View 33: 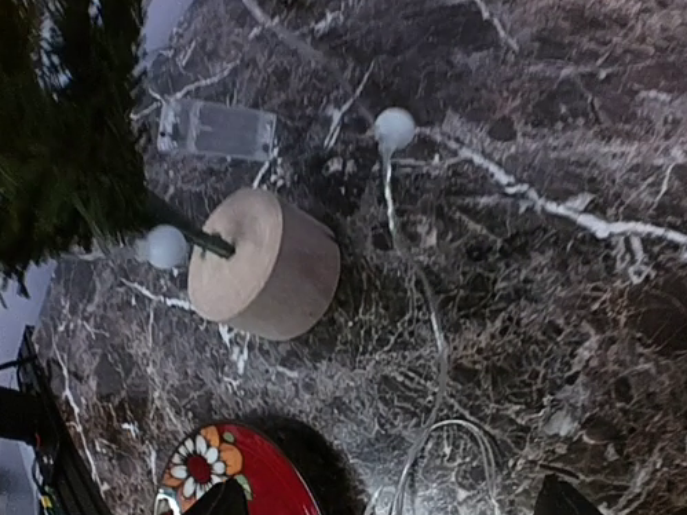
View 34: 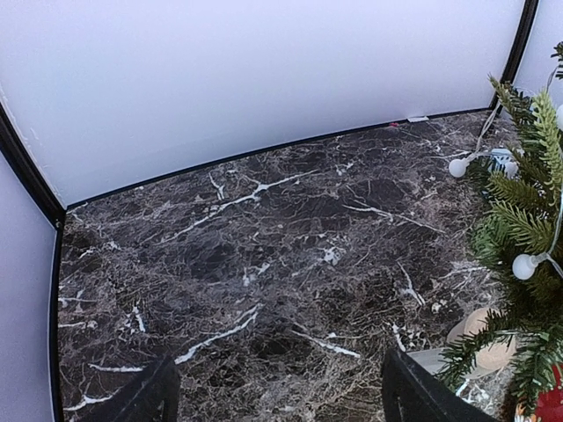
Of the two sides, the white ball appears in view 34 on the right.
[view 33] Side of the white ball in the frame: left.
